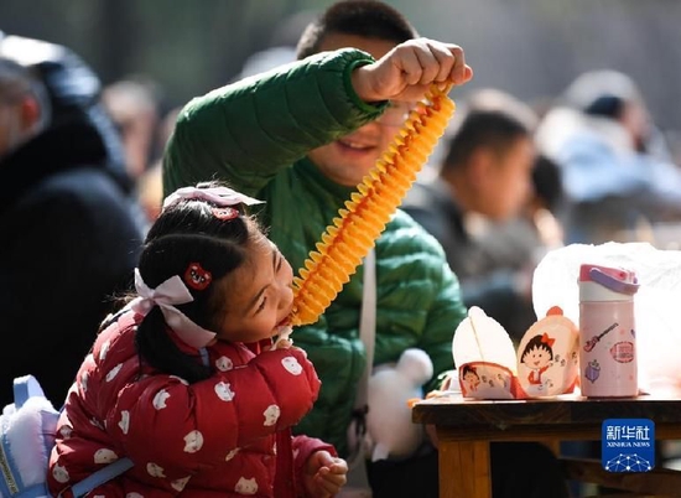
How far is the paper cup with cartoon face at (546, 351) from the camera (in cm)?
523.4
